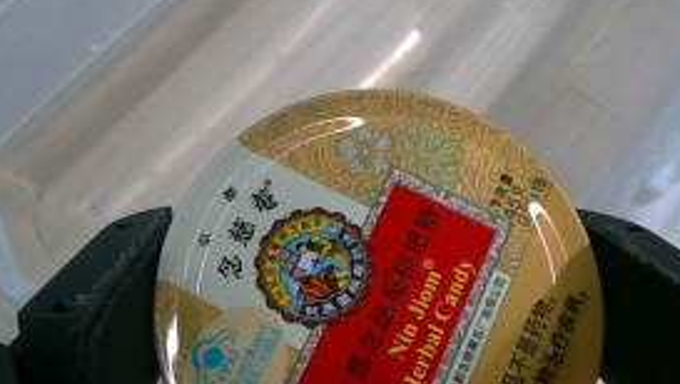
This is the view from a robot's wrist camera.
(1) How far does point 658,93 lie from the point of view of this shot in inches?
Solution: 10.4 inches
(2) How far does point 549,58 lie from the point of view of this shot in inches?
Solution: 10.6 inches
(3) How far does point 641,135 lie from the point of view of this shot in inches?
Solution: 10.1 inches
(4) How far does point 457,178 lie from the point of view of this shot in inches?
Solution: 3.3 inches
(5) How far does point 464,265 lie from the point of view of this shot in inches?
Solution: 3.2 inches
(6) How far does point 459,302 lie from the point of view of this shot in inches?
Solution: 3.1 inches
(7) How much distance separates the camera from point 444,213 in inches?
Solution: 3.2 inches
